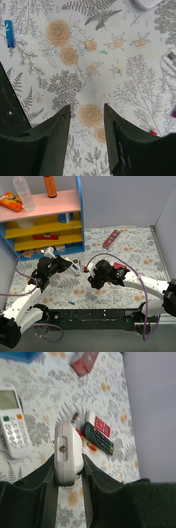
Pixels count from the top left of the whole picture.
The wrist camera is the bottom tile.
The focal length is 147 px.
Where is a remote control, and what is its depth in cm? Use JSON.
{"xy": [9, 421], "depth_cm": 26.9}
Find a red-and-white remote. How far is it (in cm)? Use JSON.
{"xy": [99, 425], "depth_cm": 49.3}
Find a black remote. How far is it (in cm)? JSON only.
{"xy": [99, 438], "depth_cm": 47.4}
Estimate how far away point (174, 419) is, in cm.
67.1
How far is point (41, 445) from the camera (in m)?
0.34
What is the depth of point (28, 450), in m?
0.29
